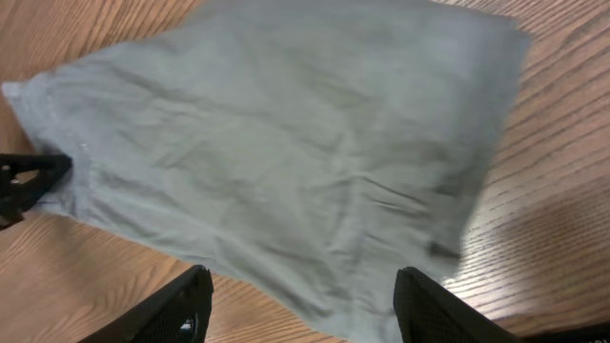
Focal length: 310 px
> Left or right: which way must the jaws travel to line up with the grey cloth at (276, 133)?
left
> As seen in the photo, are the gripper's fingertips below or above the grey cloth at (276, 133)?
below
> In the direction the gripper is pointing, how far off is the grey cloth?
approximately 209 mm
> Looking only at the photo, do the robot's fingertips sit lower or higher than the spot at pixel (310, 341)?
higher
